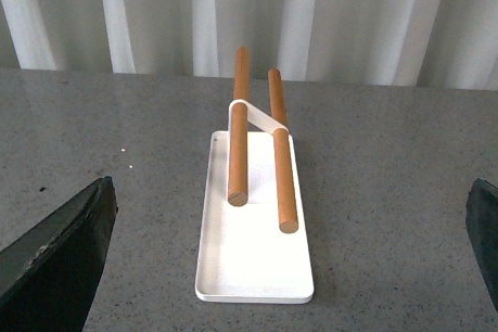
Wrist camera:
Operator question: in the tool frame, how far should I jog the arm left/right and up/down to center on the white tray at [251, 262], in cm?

left: 0.4 centimeters, down: 26.4 centimeters

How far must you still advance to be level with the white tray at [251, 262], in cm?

20.3 centimeters

